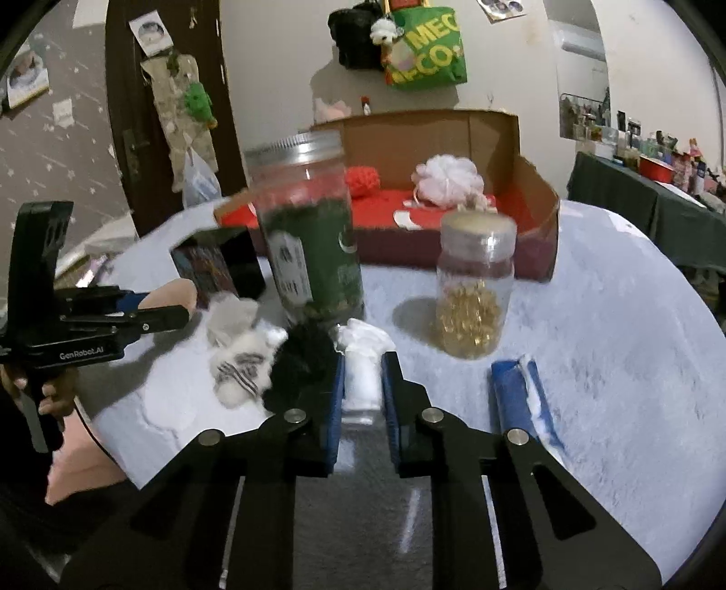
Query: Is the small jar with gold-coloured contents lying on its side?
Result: No, it is standing upright.
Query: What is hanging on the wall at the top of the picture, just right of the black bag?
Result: A green and yellow bag
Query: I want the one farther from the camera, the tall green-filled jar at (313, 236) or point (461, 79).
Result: My answer is point (461, 79).
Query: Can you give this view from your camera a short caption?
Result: Grippers at a cluttered round table
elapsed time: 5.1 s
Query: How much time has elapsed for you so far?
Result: 5.1 s
